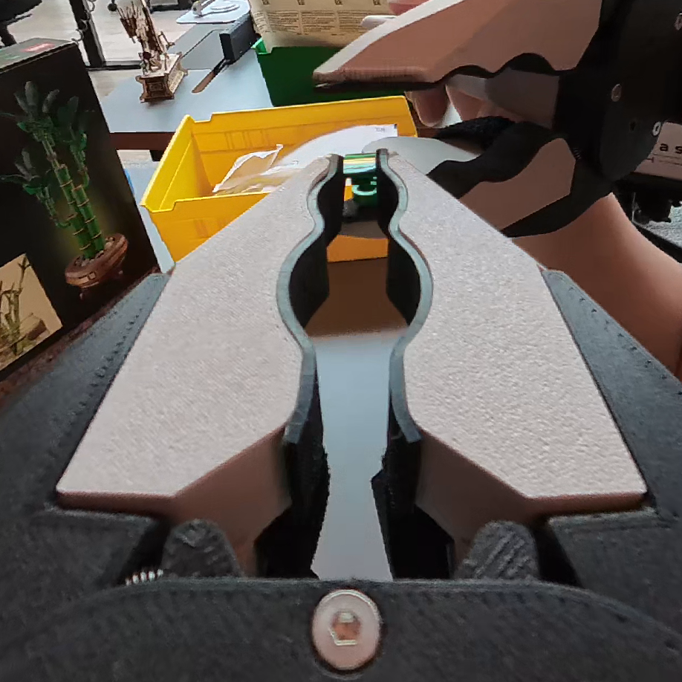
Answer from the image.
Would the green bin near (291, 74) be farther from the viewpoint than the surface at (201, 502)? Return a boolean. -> True
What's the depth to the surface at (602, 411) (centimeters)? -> 7.5 centimeters
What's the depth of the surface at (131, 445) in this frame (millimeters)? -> 75 millimeters
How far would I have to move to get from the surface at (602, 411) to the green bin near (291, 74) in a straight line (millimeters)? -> 891 millimeters
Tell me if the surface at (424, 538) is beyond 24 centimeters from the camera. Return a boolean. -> True
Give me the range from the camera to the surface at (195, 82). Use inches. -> 40.2 inches
